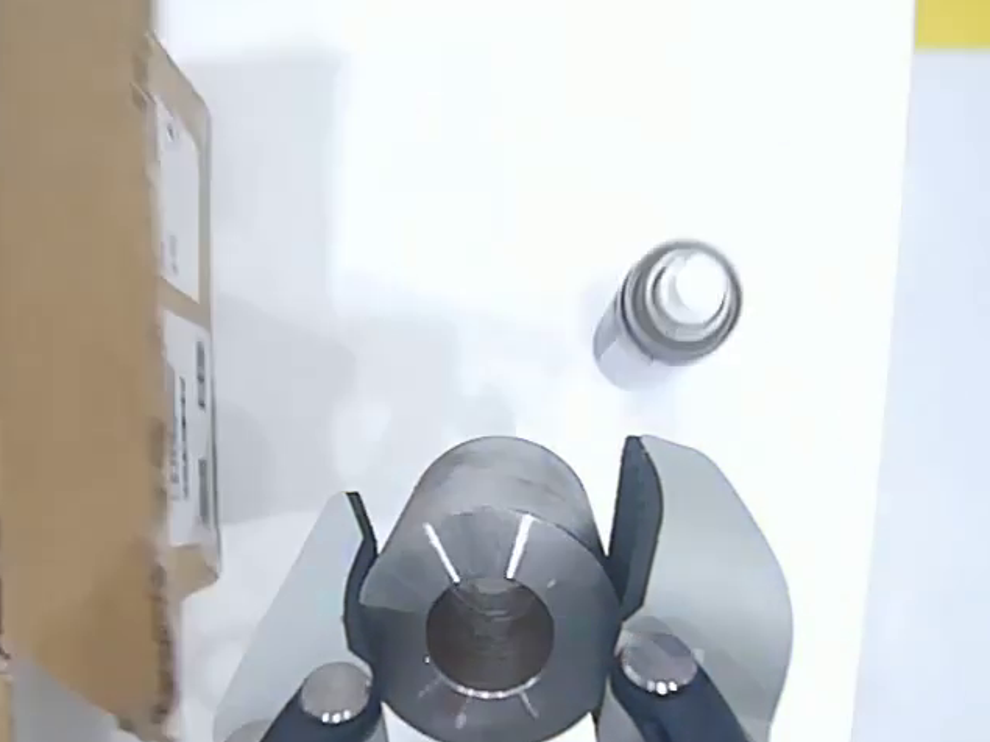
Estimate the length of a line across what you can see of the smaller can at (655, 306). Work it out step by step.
Actual size ≈ 4.2 cm
Edges: (625, 276), (705, 356)
Size in the image = √((705 - 625)² + (356 - 276)²) = 113 px
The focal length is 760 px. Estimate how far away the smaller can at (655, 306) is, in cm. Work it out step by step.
Depth = focal length · actual size / size in the image = 760 · 4.2 / 113 = 28.2 cm
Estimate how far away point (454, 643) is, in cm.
10.9
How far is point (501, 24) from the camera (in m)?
0.368
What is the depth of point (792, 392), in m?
0.375
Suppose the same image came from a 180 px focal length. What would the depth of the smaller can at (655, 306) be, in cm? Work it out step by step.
Depth = focal length · actual size / size in the image = 180 · 4.2 / 113 = 6.7 cm
